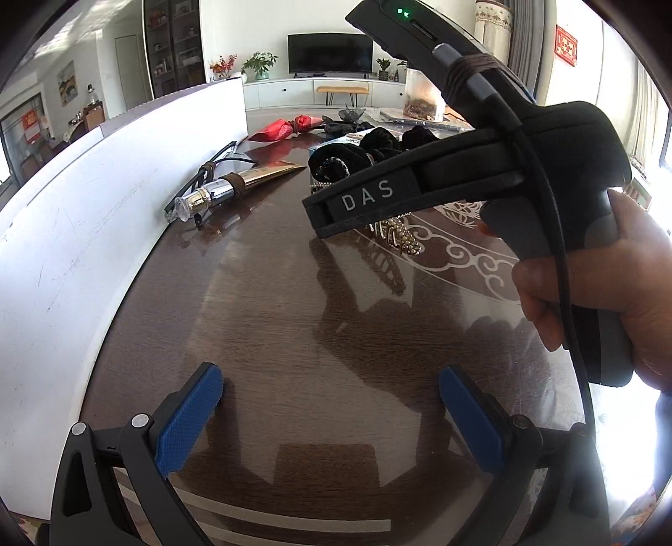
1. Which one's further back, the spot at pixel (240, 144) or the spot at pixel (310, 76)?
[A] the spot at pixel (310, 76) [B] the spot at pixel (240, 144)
[A] the spot at pixel (310, 76)
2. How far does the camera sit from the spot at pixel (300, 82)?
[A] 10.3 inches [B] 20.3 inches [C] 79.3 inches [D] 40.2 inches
[C] 79.3 inches
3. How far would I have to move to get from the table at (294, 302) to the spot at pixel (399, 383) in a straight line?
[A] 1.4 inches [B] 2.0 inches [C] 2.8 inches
[C] 2.8 inches
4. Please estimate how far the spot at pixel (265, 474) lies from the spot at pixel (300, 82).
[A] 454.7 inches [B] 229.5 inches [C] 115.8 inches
[C] 115.8 inches
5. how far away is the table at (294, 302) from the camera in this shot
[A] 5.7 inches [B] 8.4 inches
[A] 5.7 inches
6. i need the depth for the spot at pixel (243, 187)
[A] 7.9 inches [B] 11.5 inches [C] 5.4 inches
[A] 7.9 inches
